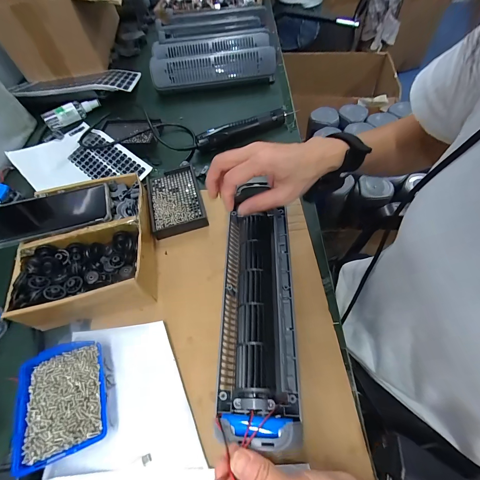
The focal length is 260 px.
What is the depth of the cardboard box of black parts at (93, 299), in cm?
39.2
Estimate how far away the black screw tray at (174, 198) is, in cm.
47.2
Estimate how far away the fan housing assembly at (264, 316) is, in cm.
33.5
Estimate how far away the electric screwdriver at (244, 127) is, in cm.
55.9
